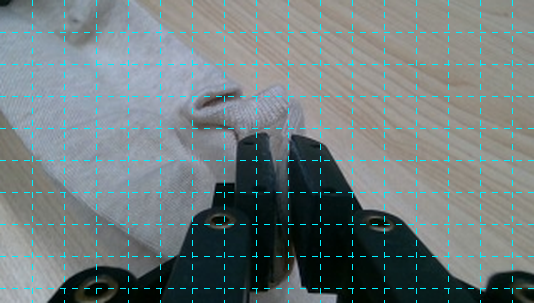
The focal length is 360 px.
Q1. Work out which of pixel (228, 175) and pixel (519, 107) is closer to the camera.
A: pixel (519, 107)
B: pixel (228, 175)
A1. B

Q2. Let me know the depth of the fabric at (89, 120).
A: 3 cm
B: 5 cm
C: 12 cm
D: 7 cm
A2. C

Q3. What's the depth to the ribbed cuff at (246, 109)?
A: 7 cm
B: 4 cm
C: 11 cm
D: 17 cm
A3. C

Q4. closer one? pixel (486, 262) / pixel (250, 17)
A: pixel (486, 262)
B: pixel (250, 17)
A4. A

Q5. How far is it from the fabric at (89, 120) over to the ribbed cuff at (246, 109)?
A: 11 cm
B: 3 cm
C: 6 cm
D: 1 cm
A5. C

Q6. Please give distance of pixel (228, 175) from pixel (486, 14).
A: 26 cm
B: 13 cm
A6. A

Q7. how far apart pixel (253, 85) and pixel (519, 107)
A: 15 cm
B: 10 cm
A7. A

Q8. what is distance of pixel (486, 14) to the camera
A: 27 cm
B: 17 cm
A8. A

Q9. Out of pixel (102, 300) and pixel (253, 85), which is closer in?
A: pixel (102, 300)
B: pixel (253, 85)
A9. A

